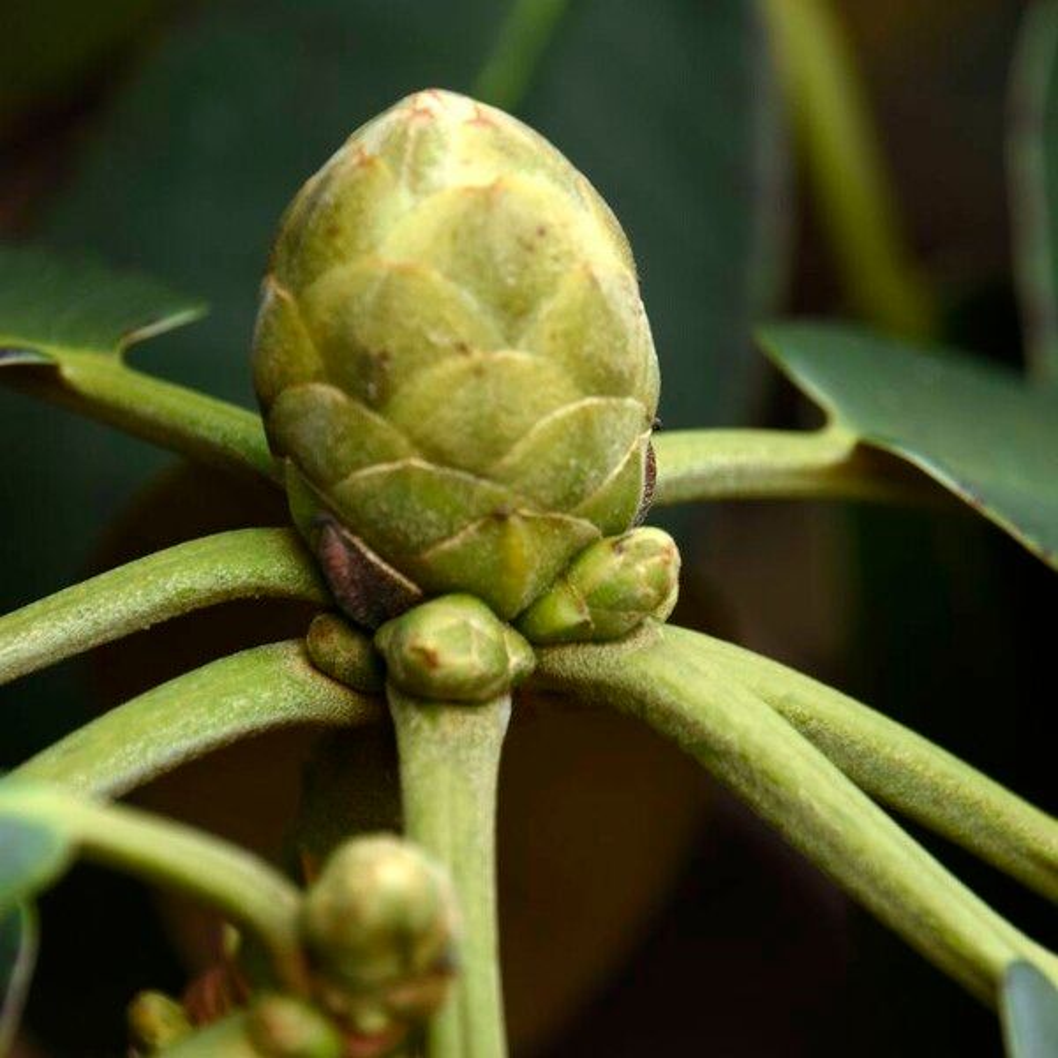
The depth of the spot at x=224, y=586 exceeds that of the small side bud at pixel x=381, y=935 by 3 cm.
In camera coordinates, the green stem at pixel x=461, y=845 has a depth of 16 cm.
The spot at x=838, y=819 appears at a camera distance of 16 cm.
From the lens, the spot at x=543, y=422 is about 17 cm away.
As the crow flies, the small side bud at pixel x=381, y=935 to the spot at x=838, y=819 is 3 cm.
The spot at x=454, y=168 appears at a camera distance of 17 cm.
